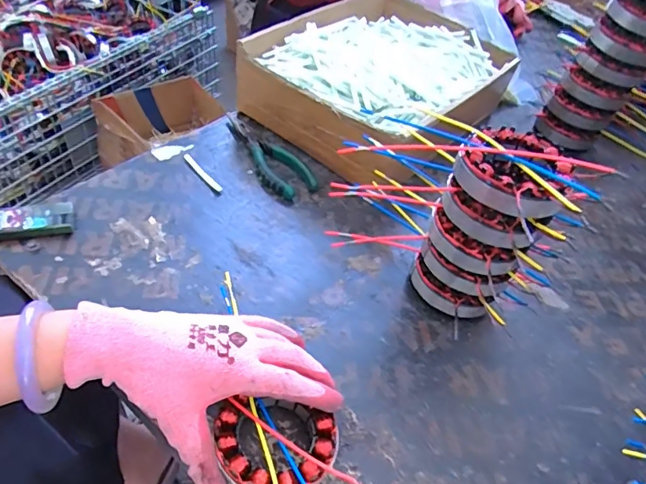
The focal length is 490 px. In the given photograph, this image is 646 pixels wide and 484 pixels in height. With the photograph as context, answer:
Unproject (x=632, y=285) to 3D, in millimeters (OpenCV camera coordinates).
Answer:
(337, 48, 542)

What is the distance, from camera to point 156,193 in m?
0.517

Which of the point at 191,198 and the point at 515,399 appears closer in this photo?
the point at 515,399

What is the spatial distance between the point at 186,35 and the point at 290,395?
3.798ft

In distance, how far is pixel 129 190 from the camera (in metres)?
0.514

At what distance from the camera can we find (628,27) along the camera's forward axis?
0.598m

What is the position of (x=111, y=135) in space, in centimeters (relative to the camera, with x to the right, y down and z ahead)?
(-46.6, -23.4, 107.5)

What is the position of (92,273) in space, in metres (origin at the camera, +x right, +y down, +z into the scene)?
(-0.209, 0.029, 0.436)

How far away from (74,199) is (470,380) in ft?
1.371

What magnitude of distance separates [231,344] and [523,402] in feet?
0.851

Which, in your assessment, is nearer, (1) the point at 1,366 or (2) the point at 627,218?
(1) the point at 1,366

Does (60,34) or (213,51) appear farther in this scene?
(213,51)

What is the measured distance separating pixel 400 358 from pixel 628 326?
24.9 cm

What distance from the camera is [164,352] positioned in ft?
0.989

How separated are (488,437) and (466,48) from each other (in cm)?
51.9

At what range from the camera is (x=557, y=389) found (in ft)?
1.417

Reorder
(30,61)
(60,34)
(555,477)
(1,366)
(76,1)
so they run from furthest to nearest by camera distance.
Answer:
(76,1) > (60,34) > (30,61) > (555,477) > (1,366)

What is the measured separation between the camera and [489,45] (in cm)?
69.3

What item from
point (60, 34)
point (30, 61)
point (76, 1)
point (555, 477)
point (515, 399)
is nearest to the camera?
point (555, 477)

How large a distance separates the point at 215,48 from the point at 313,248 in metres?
1.032

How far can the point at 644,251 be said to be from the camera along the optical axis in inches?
23.17

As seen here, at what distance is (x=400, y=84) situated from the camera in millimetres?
585

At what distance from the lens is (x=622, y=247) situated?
588 millimetres
